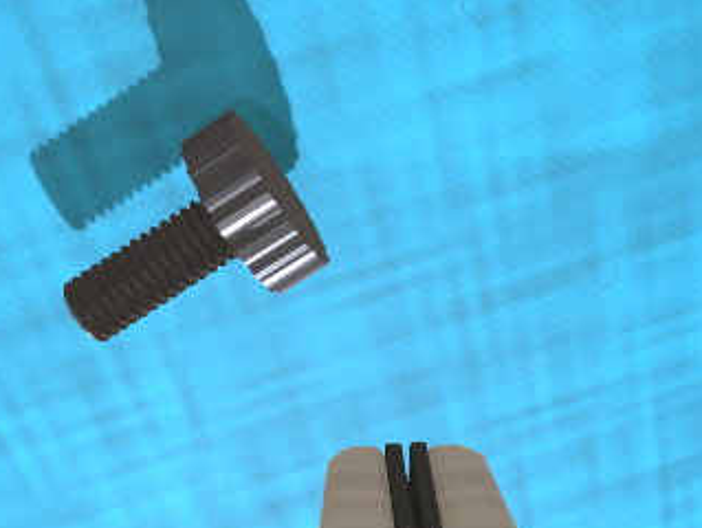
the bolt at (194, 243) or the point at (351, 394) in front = bolt at (194, 243)
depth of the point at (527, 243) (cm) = 16.3
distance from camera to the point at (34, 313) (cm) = 15.0
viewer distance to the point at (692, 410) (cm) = 19.2
